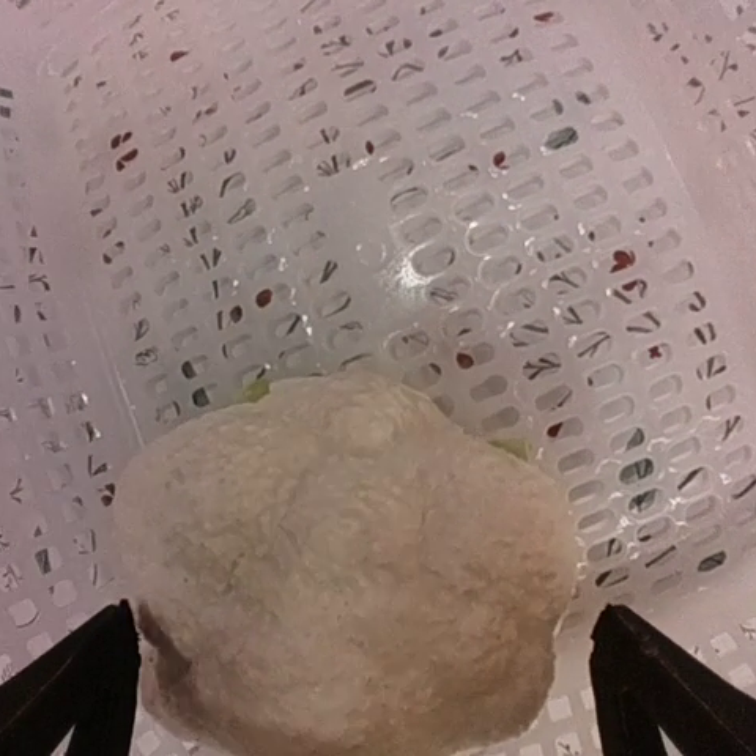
Input: In the camera's picture, would you move the gripper up or down to point at the white basket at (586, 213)?
Output: up
Input: How far in the gripper's pointing direction does the white basket lie beyond the fingertips? Roughly is fine.
Output: 3 inches
Input: What is the depth value of the cauliflower? Roughly is fine.
Output: 3 inches
Input: Does the end effector need a leftward or rightward shift to align with the white basket?
Output: right
Input: From what the wrist cam shows, up or down to be dead-on the cauliflower?
Output: up
